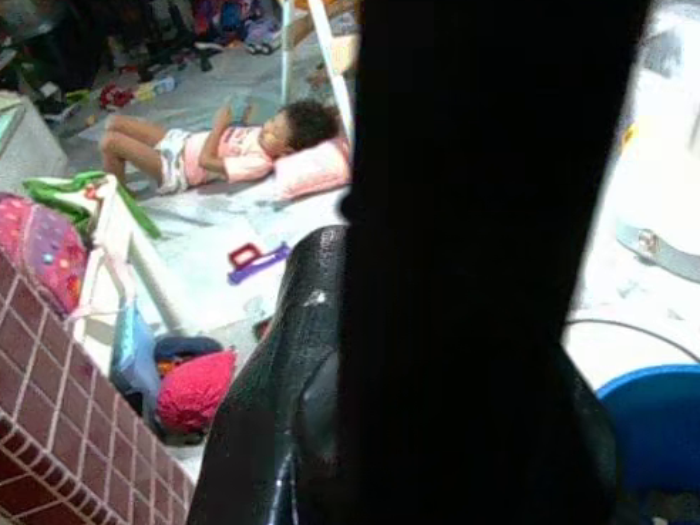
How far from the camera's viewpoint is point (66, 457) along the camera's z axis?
55.7cm

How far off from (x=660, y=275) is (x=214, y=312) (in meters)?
0.93

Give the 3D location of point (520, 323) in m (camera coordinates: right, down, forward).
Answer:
(0.016, 0.006, 0.053)

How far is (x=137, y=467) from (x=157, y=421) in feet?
1.33

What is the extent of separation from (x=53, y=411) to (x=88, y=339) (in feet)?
0.75

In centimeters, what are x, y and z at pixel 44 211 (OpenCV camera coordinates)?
(-45.9, -7.8, 86.4)

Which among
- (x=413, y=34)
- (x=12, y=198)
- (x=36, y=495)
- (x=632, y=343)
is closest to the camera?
(x=413, y=34)

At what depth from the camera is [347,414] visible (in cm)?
6.2

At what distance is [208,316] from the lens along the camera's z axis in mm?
1324

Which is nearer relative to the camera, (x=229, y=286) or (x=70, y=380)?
(x=70, y=380)

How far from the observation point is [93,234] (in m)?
0.95

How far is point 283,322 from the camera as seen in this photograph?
87 mm

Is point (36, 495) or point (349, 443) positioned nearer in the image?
point (349, 443)

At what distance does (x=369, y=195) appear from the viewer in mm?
53

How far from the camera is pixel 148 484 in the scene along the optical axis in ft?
2.34

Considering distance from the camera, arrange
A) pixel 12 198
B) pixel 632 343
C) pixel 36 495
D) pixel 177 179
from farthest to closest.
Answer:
pixel 177 179
pixel 632 343
pixel 12 198
pixel 36 495

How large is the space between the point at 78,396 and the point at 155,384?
0.53 metres

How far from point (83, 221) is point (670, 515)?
3.248 ft

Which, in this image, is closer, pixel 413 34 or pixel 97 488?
pixel 413 34

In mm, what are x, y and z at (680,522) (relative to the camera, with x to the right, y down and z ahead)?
(434, 342, 766)

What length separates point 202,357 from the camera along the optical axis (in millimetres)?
1156

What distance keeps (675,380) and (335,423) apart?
74.0 cm

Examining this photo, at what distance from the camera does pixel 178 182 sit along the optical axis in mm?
1752
